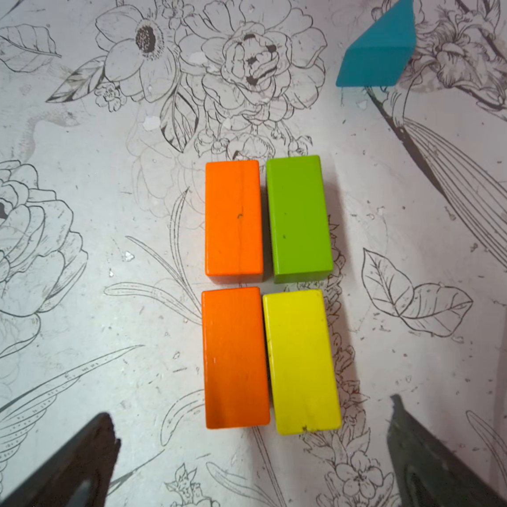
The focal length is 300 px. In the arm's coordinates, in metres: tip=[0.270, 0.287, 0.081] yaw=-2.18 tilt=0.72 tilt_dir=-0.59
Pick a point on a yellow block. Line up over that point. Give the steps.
Yellow block: pixel (300, 362)
Spot straight below the gripper: (251, 403)
Error right in the picture ≈ 0.023 m
Error up in the picture ≈ 0.017 m
Picture right, in the arm's axes = (cos(yaw), sin(yaw)) = (cos(-2.18), sin(-2.18)) = (-0.572, -0.820)
Picture up, in the arm's axes = (-sin(yaw), cos(yaw)) = (0.820, -0.572)
Move = error right · picture right + error up · picture up = 0.023 · (-0.572, -0.820) + 0.017 · (0.820, -0.572) = (0.001, -0.029) m
Target = tip + move = (0.270, 0.287) + (0.001, -0.029) = (0.271, 0.258) m
Distance to move = √(0.001² + (-0.029)²) = 0.029 m
Already lined up (within 0.02 m)? 0.029 ≥ 0.02, so no
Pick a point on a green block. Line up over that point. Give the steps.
Green block: pixel (296, 216)
Spot straight below the gripper: (251, 403)
Error right in the picture ≈ 0.023 m
Error up in the picture ≈ 0.086 m
Picture right, in the arm's axes = (cos(yaw), sin(yaw)) = (cos(-2.18), sin(-2.18)) = (-0.572, -0.820)
Picture up, in the arm's axes = (-sin(yaw), cos(yaw)) = (0.820, -0.572)
Move = error right · picture right + error up · picture up = 0.023 · (-0.572, -0.820) + 0.086 · (0.820, -0.572) = (0.057, -0.068) m
Target = tip + move = (0.270, 0.287) + (0.057, -0.068) = (0.327, 0.219) m
Distance to move = √(0.057² + (-0.068)²) = 0.089 m
Already lined up (within 0.02 m)? 0.089 ≥ 0.02, so no
